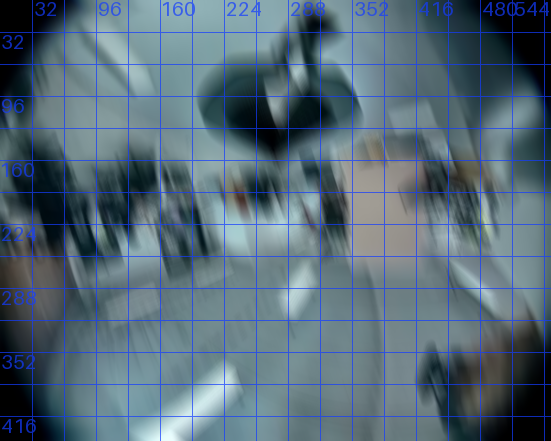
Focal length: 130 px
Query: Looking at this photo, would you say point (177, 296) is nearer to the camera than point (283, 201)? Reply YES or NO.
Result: YES
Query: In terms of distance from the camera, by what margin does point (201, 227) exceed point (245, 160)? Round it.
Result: Relative to point (245, 160), point (201, 227) is further back by 2.3 metres.
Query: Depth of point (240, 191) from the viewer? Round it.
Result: In this image, the depth of point (240, 191) is roughly 3.6 metres.
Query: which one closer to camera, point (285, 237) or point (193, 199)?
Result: Looking at point (285, 237) and point (193, 199), the camera sits closer to point (193, 199).
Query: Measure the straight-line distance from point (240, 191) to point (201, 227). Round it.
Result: From point (240, 191) to point (201, 227) it is 2.5 metres.
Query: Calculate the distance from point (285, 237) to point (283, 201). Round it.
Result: Point (283, 201) lies at a distance from point (285, 237) of about 1.5 metres.
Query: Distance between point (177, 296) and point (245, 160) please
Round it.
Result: A straight line from point (177, 296) to point (245, 160) would be 3.7 metres long.
